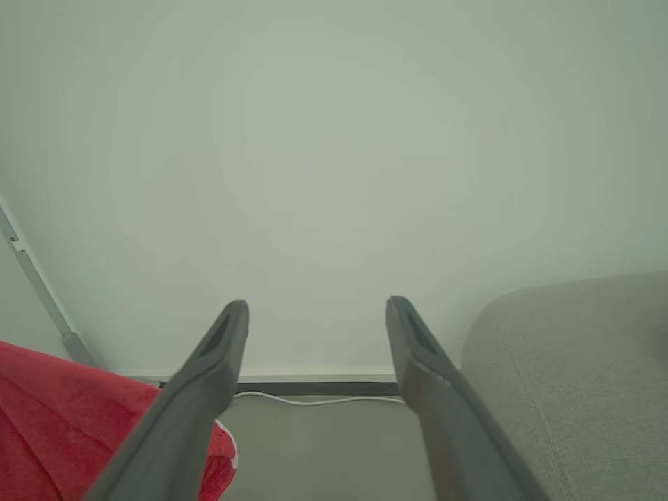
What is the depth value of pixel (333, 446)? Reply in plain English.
Pixel (333, 446) appears at a camera distance of 685 mm.
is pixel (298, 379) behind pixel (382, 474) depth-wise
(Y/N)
Y.
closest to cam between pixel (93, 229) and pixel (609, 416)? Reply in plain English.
For pixel (93, 229) versus pixel (609, 416), closer to the camera is pixel (609, 416).
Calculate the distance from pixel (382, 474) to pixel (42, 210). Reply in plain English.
Pixel (382, 474) and pixel (42, 210) sit about 918 mm from each other.
